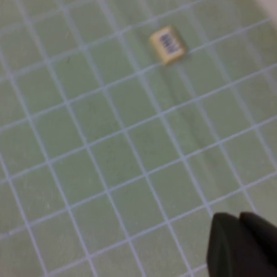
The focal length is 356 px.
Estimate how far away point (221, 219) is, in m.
0.109
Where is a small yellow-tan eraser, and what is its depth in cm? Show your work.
Position in the image: (167, 45)
Opposite edges: (159, 29), (177, 58)
Apparent size = sqrt((177 - 159)^2 + (58 - 29)^2) = 34 px
True size ≈ 3.6 cm
Distance from the camera = focal length * true size / apparent size = 356 * 3.6 / 34 = 37.7 cm
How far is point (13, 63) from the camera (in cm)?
36.0
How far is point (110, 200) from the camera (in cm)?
34.1
